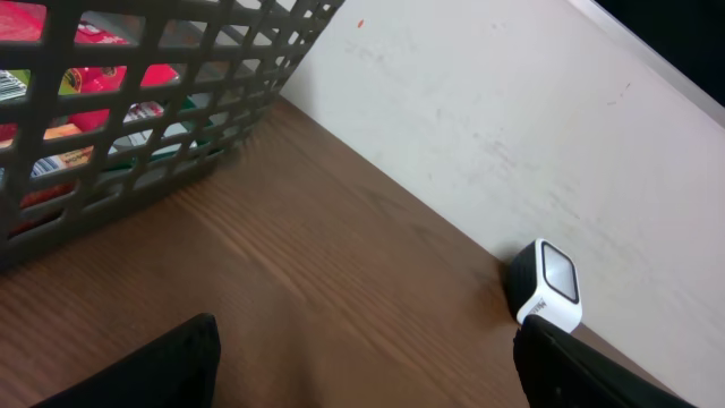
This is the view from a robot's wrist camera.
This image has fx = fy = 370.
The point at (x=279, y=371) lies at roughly 0.260 meters from the camera.
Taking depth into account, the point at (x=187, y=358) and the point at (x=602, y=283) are 0.687 meters apart.
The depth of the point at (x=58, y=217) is 0.216 meters.
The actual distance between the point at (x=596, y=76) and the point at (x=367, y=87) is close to 0.318 meters.
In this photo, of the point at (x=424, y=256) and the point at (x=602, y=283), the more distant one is the point at (x=602, y=283).
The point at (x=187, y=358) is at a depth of 0.083 meters.
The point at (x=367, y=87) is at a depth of 0.566 meters.
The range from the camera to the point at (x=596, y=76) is 0.493 meters.
